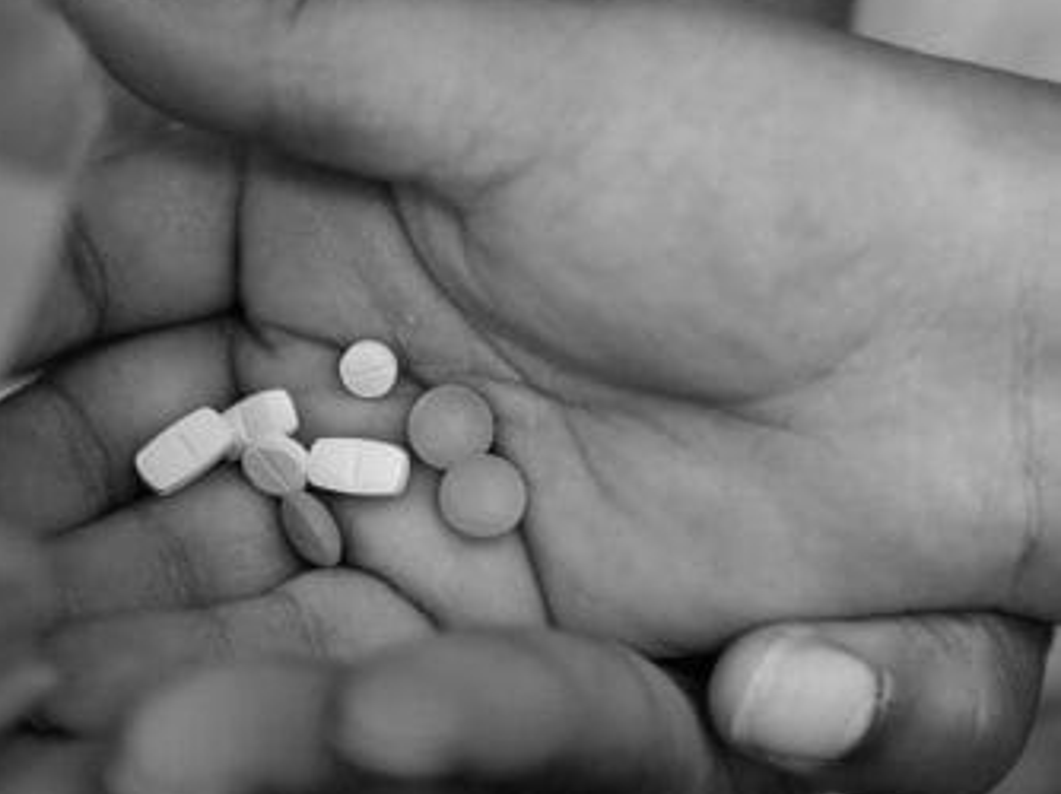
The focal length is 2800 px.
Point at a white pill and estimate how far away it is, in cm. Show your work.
Pixel: (185, 452)
Edges: (144, 481), (227, 423)
Apparent span = √((227 - 144)² + (481 - 423)²) = 101 px
Real span ≈ 1.2 cm
Depth = focal length · real span / apparent span = 2800 · 1.2 / 101 = 33.3 cm
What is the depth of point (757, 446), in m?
0.34
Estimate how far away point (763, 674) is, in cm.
32.8
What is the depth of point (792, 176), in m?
0.33
